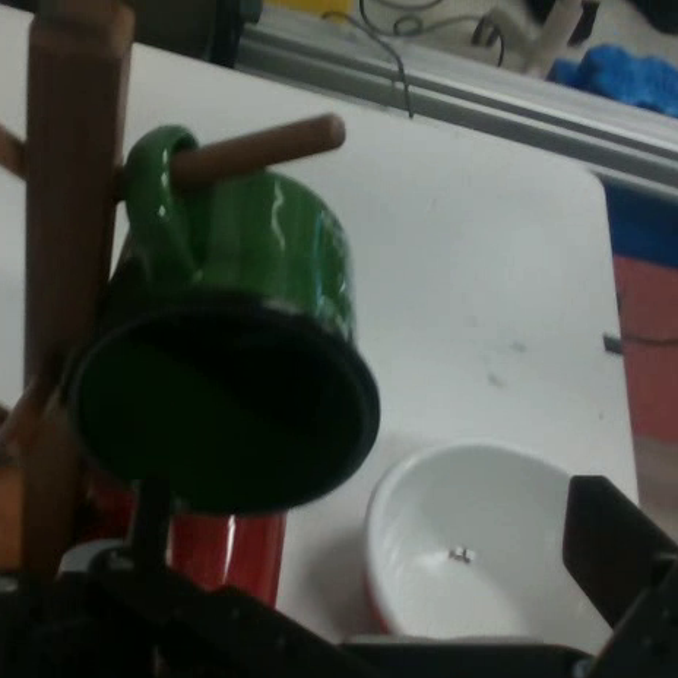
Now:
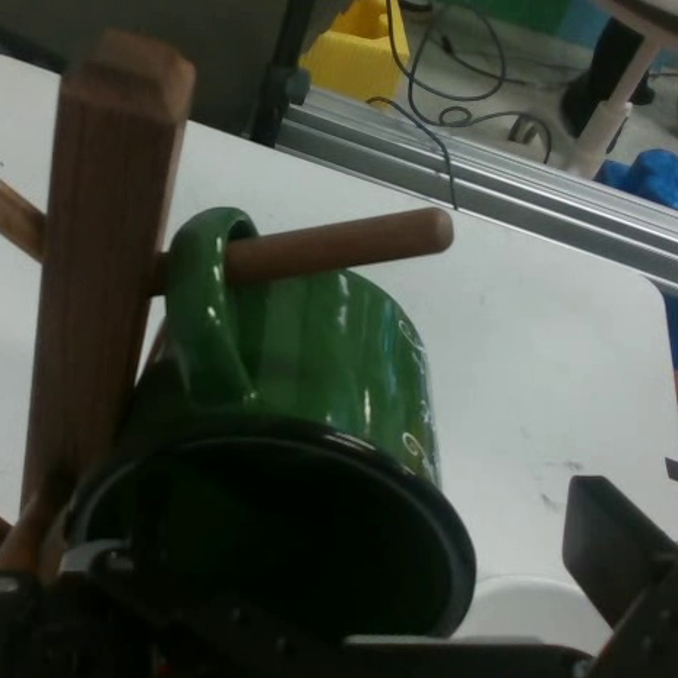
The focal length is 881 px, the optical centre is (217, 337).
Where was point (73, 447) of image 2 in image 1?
[63, 334]
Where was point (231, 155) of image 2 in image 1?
[191, 79]
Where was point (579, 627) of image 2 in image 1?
[517, 478]
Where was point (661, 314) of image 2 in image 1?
[601, 204]
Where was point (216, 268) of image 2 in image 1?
[163, 175]
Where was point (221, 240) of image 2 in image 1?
[166, 152]
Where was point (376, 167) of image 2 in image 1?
[332, 81]
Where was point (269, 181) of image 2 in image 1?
[229, 102]
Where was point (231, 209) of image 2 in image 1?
[175, 126]
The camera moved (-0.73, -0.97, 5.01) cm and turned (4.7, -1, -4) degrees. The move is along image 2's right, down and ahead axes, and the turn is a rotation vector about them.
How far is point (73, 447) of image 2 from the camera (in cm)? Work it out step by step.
In image 1: (63, 334)
Lens distortion: small
With the camera's turn undone = (63, 334) rotated by (-4.7, 1, 4) degrees = (76, 396)
Shift in y = 396 - 447 = -51 px
Pixels from centre = 396 - 337 = 59 px
Depth = (focal length * move down - pixels from centre * move ahead) / shift = (881 * (-0.97) - 59 * 5.01) / (-51) = (-854.57 - 295.59) / (-51) = -1150.16 / (-51) = 22.6 cm
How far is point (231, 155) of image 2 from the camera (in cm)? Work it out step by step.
In image 1: (191, 79)
Lens distortion: small
With the camera's turn undone = (191, 79) rotated by (-4.7, 1, 4) degrees = (222, 155)
Shift in x = 222 - 231 = -9 px, too small to triangulate
Estimated depth ~ 72.9 cm
